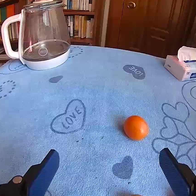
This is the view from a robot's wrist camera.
**Hey, how wide's the loose orange seen at (135, 126) (m)?**
0.042 m

**What's the depth of the tissue pack seen at (184, 68) in this frame (m)?**
0.353 m

**Estimate, in the real 3D scene, the distance from the tissue pack seen at (184, 68) to the loose orange seen at (135, 126). Measure in m.**
0.275 m

**Camera distance of the loose orange seen at (135, 126) (m)?**
0.210 m

